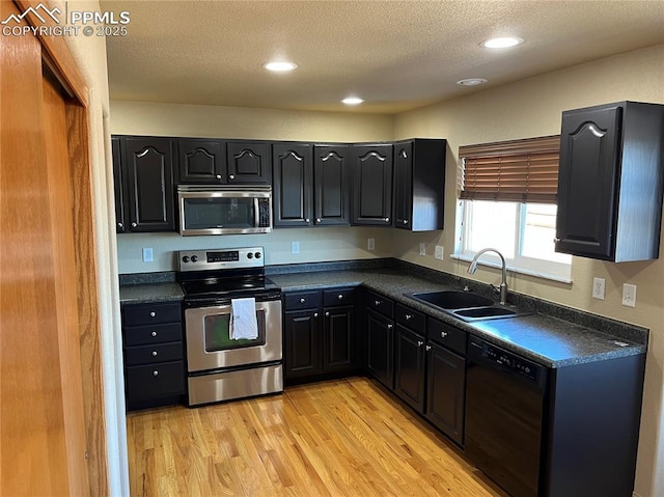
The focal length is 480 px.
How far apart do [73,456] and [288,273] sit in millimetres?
3333

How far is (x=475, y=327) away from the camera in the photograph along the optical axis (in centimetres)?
280

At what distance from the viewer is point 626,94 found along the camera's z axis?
250cm

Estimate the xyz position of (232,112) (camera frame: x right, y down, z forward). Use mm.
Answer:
(-881, -1208, 4262)

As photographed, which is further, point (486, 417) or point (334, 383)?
point (334, 383)

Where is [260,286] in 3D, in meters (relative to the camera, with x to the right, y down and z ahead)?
(-0.59, 0.32, 3.95)

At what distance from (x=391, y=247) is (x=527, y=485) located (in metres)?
2.81

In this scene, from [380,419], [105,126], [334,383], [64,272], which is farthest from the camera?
[334,383]

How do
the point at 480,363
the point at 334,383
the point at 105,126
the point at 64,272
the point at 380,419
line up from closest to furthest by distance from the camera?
the point at 64,272
the point at 105,126
the point at 480,363
the point at 380,419
the point at 334,383

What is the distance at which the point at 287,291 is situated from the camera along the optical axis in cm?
397

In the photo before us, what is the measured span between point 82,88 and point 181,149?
2465mm

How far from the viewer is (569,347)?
243 cm

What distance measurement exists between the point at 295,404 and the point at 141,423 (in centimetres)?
115

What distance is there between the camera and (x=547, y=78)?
295 centimetres

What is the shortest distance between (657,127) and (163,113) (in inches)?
138

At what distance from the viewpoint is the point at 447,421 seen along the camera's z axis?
315 cm

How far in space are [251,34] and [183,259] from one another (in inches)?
92.1

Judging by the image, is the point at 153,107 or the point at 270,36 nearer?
the point at 270,36

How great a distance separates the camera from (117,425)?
2139 millimetres

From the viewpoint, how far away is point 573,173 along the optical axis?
2.43 meters

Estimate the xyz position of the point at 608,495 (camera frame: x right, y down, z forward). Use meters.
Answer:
(1.44, 1.29, 2.50)

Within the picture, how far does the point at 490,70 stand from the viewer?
114 inches

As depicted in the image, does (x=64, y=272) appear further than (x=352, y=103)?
No
